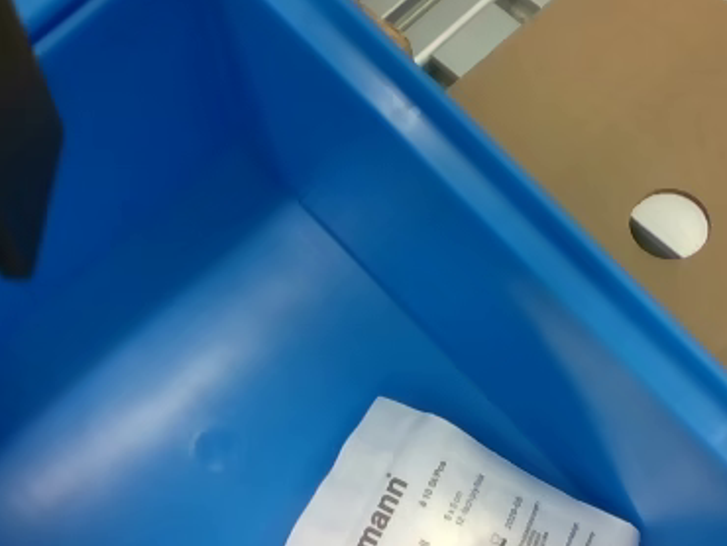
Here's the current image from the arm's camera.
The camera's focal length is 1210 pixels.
Seen from the camera, which is farther off, the spot at pixel (219, 472) or the spot at pixel (724, 0)? -> spot at pixel (724, 0)
Pick the farther one: the spot at pixel (702, 224) or the spot at pixel (213, 87). -> spot at pixel (702, 224)
From the spot at pixel (79, 236), how far is the spot at pixel (702, 224) (meters)? -> 0.188
Is it the spot at pixel (480, 89) or the spot at pixel (79, 236) that's closer to the camera? -> spot at pixel (79, 236)
How far away from the viewer does the spot at pixel (384, 323) sit (meters)? -> 0.359
how far the spot at pixel (213, 87) from the spot at pixel (219, 472)
Answer in meters. -> 0.107
